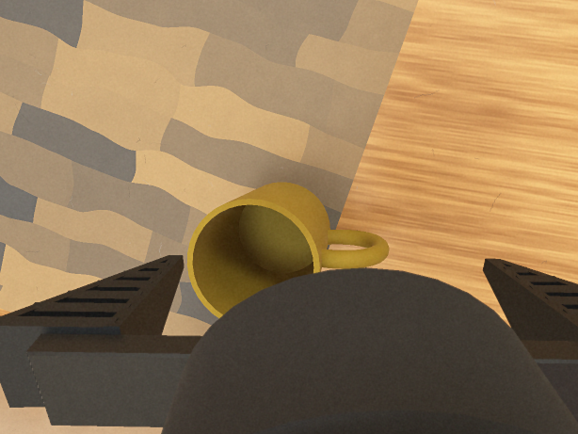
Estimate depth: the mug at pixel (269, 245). 302 mm
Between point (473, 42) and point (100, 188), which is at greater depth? point (100, 188)
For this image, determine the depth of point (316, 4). 274 mm
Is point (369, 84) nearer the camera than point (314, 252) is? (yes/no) no
